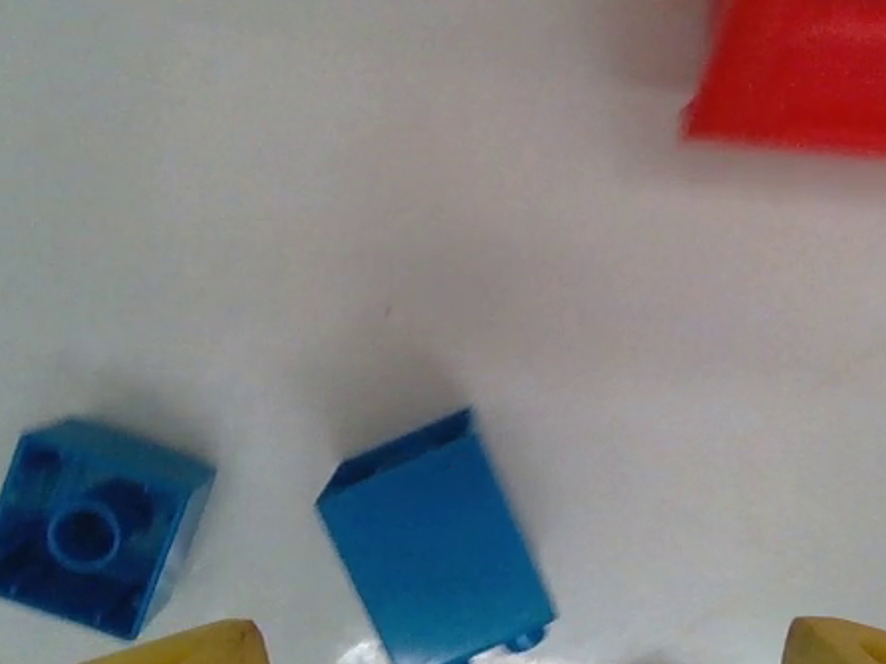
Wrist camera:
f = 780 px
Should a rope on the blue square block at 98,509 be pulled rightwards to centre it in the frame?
Yes.
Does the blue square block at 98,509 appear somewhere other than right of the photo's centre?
Yes.
